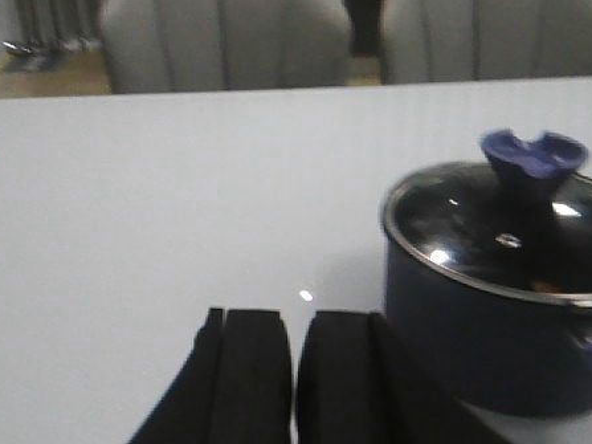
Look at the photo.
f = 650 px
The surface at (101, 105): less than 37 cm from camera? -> no
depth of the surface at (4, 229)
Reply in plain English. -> Roughly 56.4 cm.
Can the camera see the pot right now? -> yes
